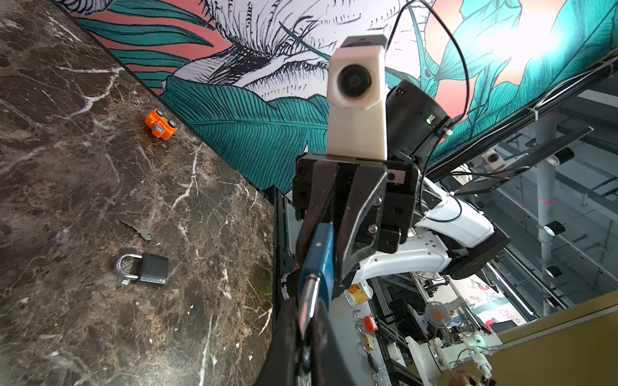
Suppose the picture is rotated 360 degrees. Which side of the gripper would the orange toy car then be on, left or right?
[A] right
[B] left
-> [B]
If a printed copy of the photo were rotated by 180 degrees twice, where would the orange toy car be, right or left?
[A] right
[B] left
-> [B]
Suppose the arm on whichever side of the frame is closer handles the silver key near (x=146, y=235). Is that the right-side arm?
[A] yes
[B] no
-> [B]
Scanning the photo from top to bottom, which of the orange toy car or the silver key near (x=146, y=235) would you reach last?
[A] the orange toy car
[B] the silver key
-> [B]
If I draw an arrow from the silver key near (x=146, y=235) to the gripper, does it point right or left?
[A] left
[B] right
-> [B]
